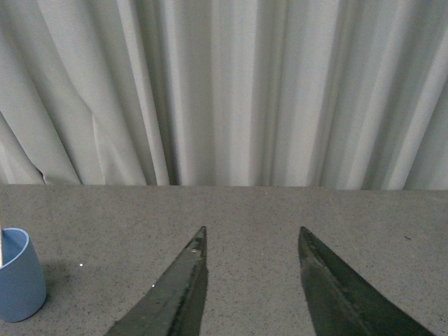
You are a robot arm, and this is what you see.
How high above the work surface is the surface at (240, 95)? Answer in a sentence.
Its height is 20.4cm.
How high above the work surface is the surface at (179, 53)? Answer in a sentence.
It's 28.4cm up.
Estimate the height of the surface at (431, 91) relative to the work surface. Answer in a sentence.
It's 21.8cm up.
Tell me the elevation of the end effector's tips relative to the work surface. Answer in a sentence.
The tips are 28.4cm up.
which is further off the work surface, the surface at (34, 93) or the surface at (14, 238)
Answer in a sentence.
The surface at (34, 93) is higher.
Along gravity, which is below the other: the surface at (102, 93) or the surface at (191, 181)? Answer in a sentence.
It's the surface at (191, 181).
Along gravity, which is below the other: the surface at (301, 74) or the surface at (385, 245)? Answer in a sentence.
The surface at (385, 245) is lower.
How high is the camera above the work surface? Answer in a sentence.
It's 35.5cm up.
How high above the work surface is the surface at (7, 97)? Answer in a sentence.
Its height is 21.6cm.
